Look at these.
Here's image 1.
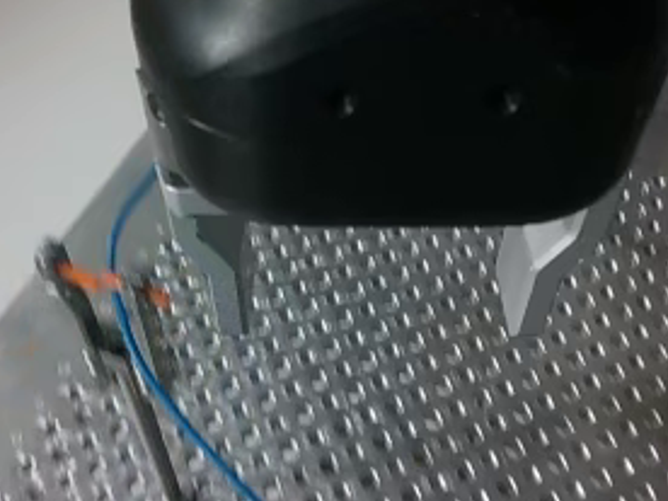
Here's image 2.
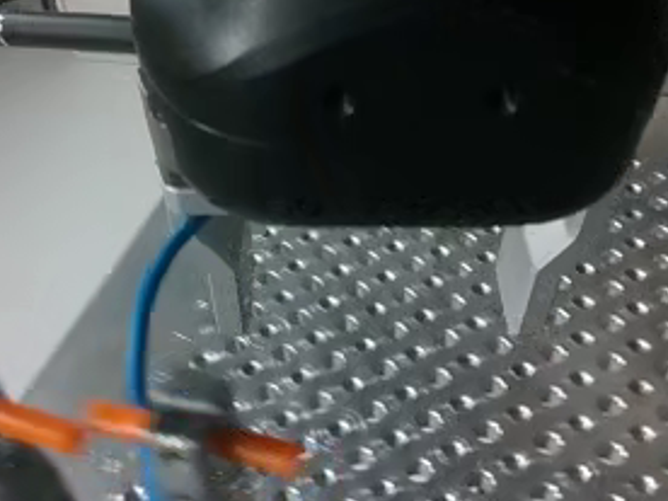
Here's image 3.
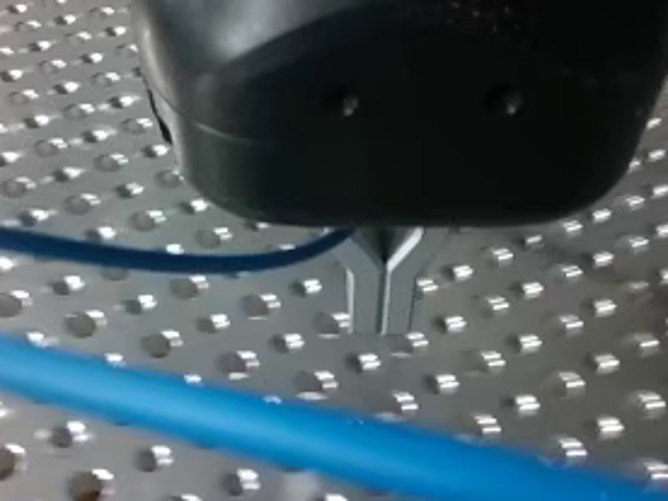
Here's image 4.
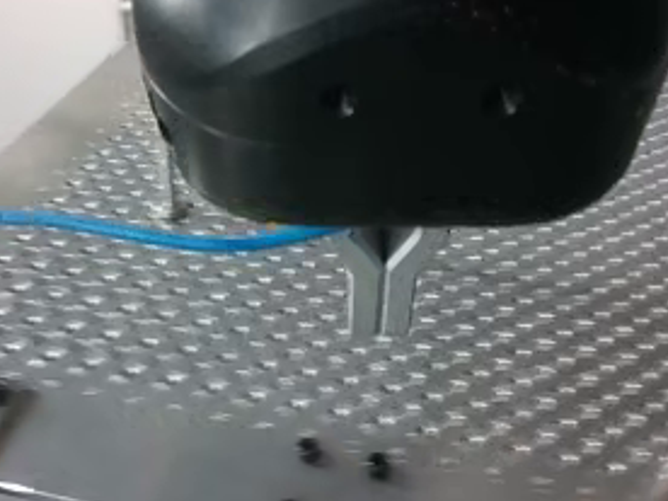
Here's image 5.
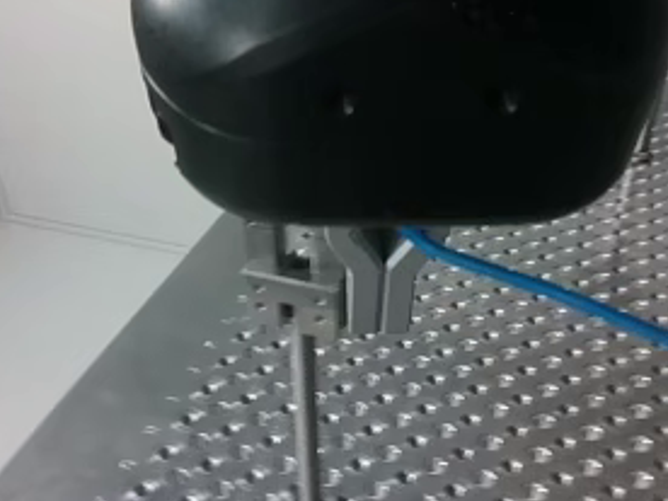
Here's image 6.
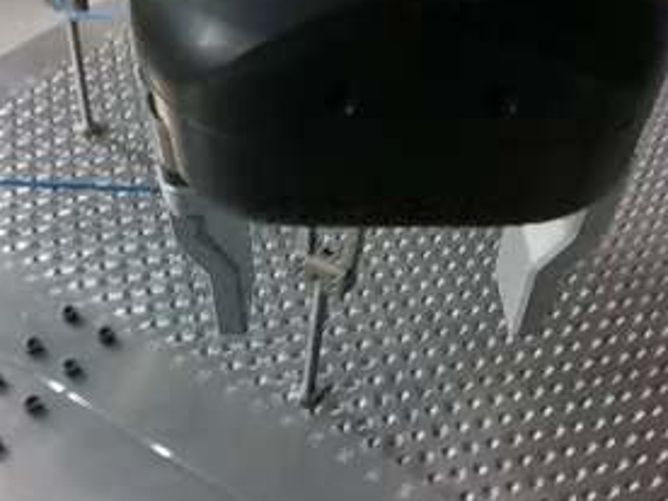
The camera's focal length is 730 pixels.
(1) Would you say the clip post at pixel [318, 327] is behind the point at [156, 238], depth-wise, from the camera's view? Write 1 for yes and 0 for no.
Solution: 0
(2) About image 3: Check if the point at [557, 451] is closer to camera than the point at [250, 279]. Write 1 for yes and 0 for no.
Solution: 1
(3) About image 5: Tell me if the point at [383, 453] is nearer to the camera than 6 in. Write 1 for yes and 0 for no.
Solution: 0
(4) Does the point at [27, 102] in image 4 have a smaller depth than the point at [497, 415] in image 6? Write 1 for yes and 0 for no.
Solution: 0
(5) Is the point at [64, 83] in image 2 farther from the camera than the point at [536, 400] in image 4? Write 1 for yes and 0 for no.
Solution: 1
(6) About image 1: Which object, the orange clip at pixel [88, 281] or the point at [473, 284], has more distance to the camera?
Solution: The point at [473, 284].
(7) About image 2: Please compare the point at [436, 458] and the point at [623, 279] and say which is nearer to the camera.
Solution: The point at [436, 458].
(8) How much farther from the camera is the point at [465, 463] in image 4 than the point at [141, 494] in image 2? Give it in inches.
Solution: 2.7 in.
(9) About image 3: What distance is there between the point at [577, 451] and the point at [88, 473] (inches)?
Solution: Roughly 4.4 in.
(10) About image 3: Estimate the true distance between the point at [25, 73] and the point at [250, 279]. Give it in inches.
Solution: Roughly 4.8 in.
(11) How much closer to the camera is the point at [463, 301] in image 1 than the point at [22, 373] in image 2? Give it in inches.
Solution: 33.4 in.
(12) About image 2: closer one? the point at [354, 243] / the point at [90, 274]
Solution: The point at [354, 243].
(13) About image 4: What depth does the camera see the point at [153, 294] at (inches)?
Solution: Roughly 15.2 in.
